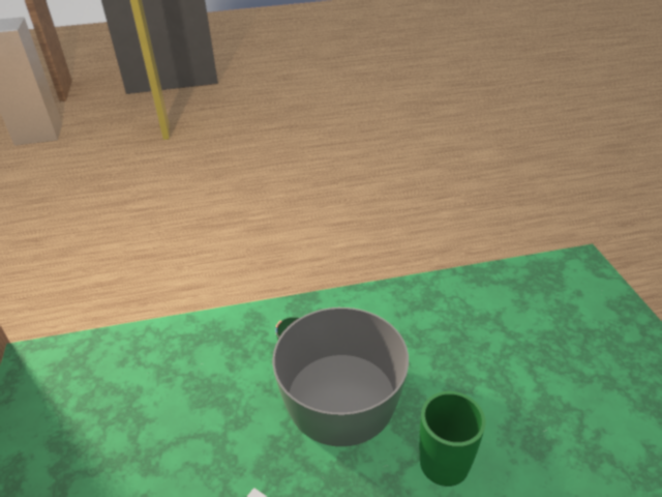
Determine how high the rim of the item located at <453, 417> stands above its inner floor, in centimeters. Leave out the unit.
10.3
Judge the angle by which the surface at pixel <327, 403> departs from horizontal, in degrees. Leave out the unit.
0
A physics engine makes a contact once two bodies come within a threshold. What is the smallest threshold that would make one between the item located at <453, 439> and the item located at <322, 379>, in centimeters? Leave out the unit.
4.1
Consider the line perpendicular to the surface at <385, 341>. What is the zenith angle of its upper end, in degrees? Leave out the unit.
83
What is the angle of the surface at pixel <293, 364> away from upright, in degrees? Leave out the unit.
10
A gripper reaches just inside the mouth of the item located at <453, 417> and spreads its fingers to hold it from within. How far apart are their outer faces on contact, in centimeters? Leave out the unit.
6.9
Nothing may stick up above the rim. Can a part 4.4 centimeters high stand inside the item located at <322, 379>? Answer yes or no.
Yes
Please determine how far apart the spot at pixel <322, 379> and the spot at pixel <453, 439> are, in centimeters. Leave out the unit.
21.0
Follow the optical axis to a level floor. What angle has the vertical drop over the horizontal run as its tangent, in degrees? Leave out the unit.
40
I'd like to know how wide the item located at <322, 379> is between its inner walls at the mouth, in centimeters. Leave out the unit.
18.0
